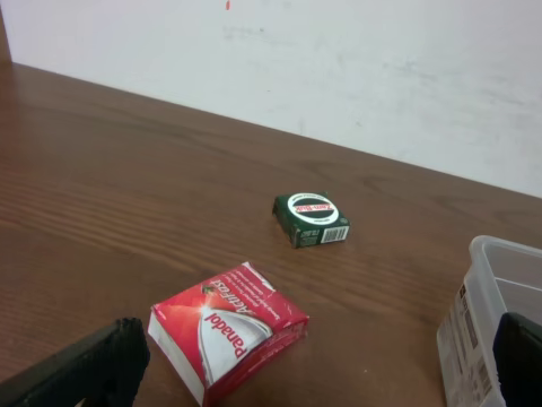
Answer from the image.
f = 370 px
Operator: Estimate the true distance between the red Panadol box near (x=227, y=322) and the green box near (x=313, y=221). (in centimetres) Digits only.
Robot: 15.8
Operator: How wide does the hand have to open to take the green box near (x=313, y=221) (centimetres)? Digits only.
Robot: 6.8
Operator: From this vantage point, how far off is the green box near (x=313, y=221) (centimetres)? Digits only.
Robot: 37.5
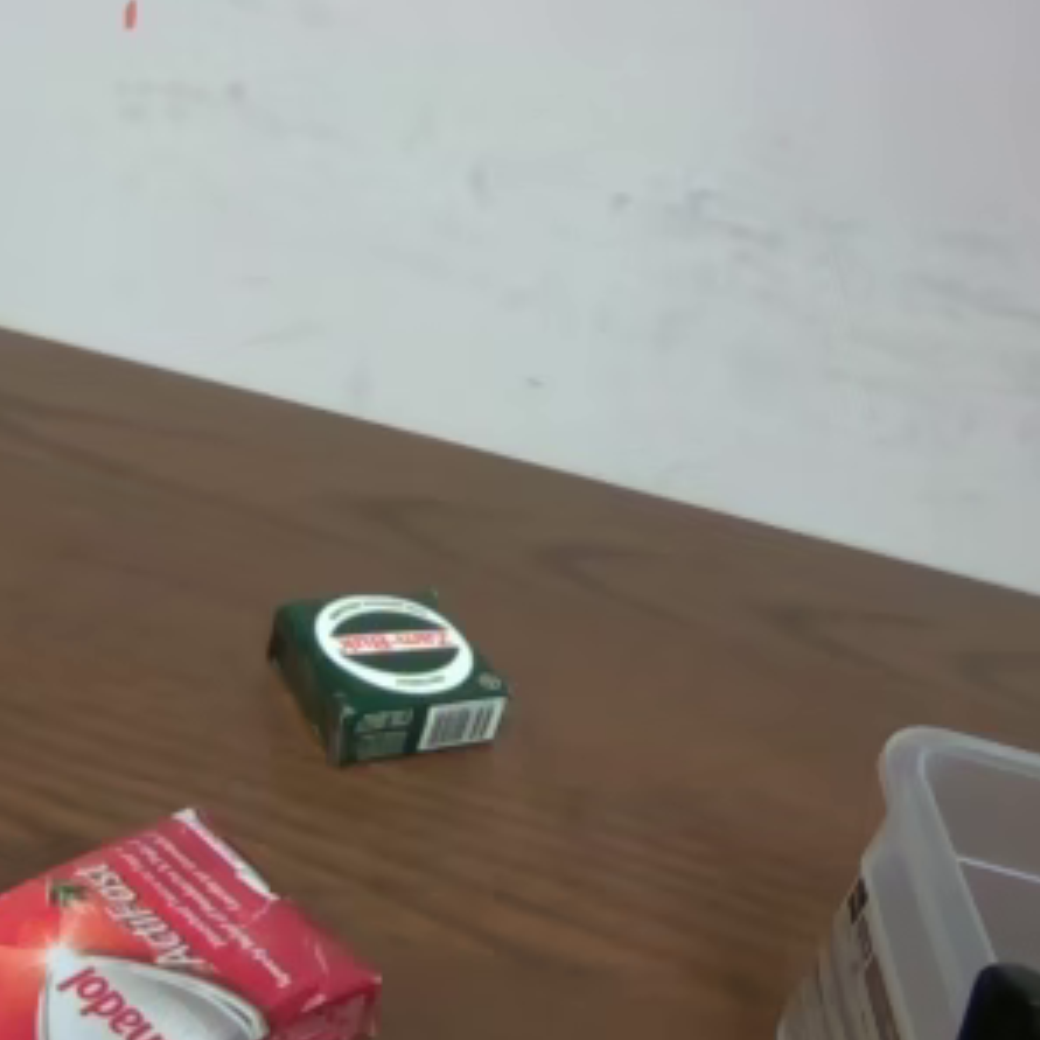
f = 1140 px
Operator: Estimate the true distance between the green box near (x=393, y=681) and the red Panadol box near (x=120, y=1006). (in centimetres) Digits only.
Robot: 16.1
Operator: From this vantage point, how far off is the green box near (x=393, y=681) (centimetres)? Digits only.
Robot: 37.6
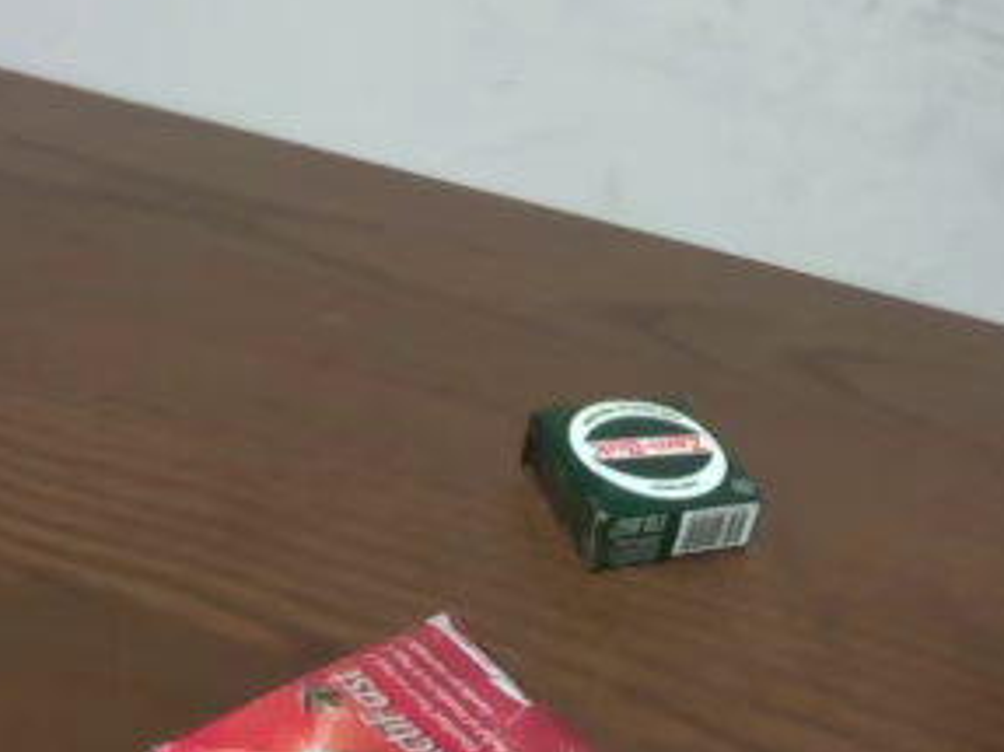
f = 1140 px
Operator: From this vantage point, how far off is the green box (centimetres)? Digits only.
Robot: 37.5
